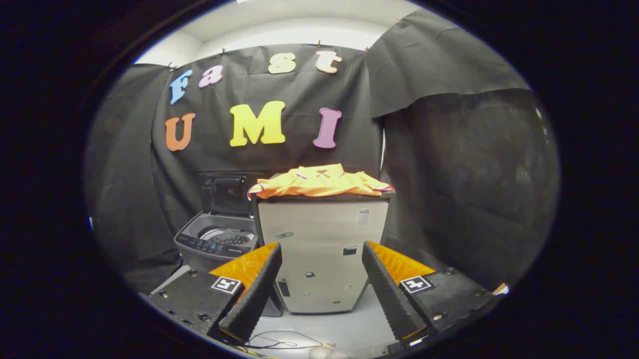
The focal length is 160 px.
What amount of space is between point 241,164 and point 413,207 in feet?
3.440

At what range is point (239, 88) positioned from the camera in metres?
0.782

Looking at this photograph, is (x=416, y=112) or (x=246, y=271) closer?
(x=246, y=271)

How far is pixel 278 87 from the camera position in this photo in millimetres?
834

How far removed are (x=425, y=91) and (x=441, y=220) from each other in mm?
638

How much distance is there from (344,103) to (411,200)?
2.594 feet

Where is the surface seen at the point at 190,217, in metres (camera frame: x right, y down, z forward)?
(-1.107, 0.348, 0.950)

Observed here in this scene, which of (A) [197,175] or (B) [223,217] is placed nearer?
(B) [223,217]

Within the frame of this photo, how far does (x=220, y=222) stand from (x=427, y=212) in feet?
3.292

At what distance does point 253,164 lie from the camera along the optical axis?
0.943 metres

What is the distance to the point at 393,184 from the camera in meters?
0.893

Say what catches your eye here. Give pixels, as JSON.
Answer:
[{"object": "washing machine", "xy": [218, 243]}, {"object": "boxy beige cabinet", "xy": [321, 252]}, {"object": "orange shirt", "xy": [319, 181]}, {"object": "thin dark cable", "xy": [279, 343]}]

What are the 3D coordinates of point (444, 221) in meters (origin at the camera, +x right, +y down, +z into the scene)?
(0.527, 0.201, 0.535)

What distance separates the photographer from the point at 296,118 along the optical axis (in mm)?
913

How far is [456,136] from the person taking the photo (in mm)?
442

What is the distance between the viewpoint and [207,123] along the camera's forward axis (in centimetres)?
80.5

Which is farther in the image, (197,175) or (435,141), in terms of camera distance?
(197,175)

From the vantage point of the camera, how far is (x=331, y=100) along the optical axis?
0.914 meters
